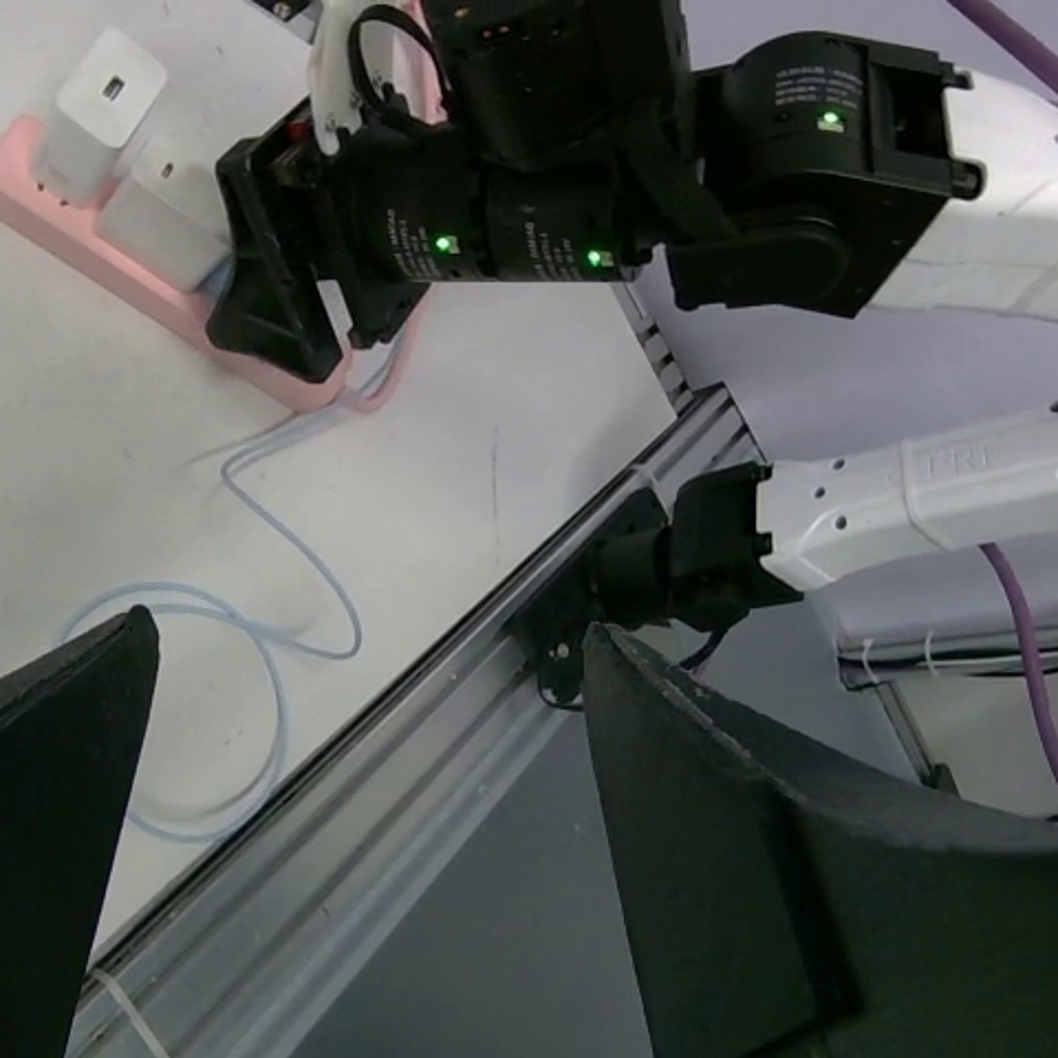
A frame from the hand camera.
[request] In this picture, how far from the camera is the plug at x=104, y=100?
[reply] ~0.371 meters
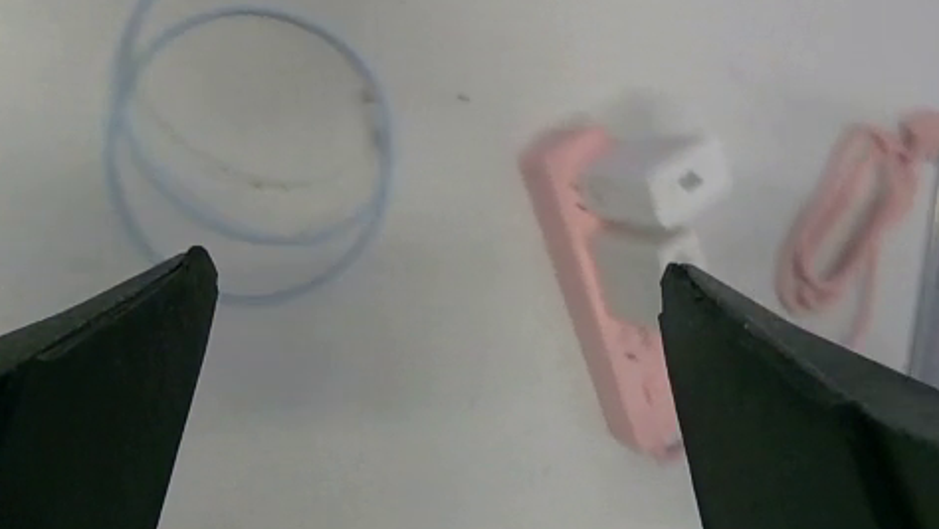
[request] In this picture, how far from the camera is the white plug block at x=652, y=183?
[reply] ~0.374 meters
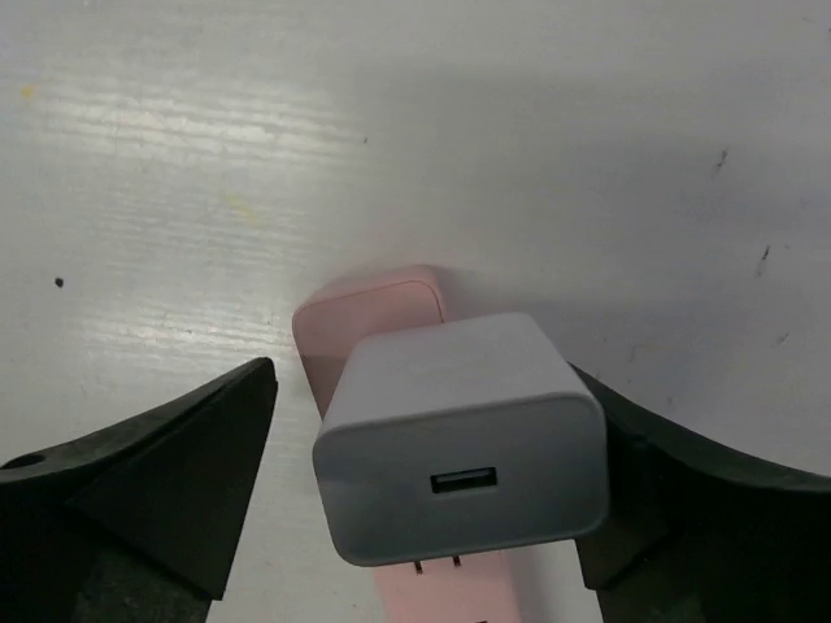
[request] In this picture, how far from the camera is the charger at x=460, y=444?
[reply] ~0.092 meters
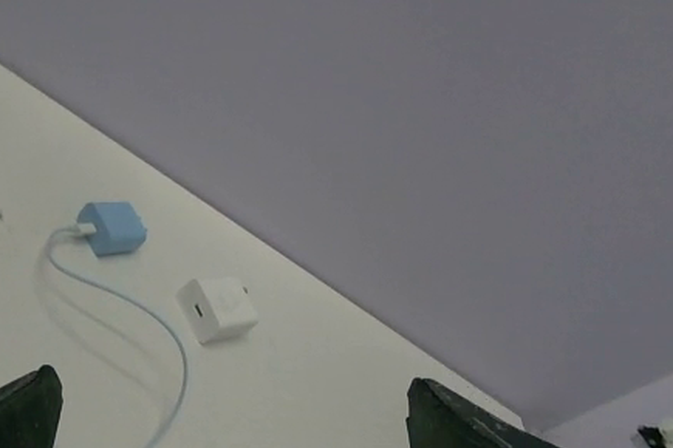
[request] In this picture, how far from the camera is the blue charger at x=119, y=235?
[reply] ~0.506 meters
